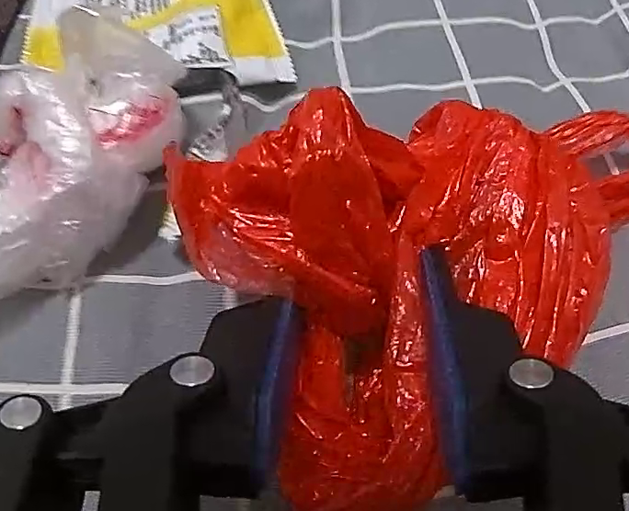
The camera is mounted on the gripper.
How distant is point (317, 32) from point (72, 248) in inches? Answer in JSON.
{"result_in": 5.5}
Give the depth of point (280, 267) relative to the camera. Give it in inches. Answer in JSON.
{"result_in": 4.2}
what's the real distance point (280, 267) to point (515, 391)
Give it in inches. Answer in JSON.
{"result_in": 2.0}
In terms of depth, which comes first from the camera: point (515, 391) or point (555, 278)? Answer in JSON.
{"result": "point (515, 391)"}
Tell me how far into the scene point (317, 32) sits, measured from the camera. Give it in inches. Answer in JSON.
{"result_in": 9.0}
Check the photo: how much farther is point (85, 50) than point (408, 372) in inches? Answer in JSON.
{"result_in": 2.3}
